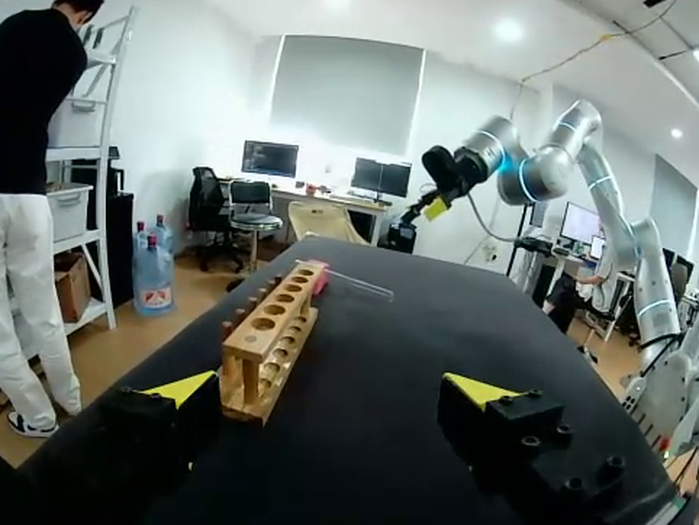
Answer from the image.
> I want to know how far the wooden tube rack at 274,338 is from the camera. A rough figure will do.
25 cm.
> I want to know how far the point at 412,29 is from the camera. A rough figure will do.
201 cm.
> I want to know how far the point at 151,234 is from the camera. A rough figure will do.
157 cm.
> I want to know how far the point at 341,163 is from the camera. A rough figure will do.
283 cm.
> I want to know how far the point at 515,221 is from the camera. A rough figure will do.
271 cm.
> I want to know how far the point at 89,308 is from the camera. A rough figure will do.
119 cm.
